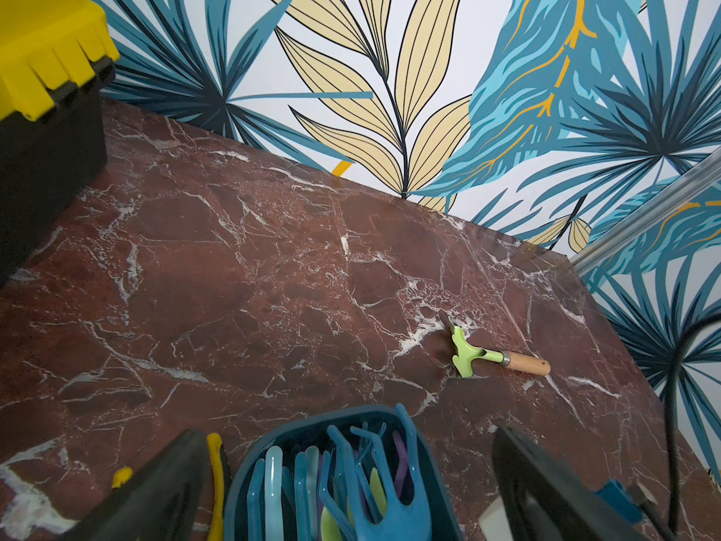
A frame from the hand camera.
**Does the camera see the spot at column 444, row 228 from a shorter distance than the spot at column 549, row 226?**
yes

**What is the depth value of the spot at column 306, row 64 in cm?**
approximately 42.7 cm

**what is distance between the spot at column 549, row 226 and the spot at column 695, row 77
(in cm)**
approximately 31.0 cm

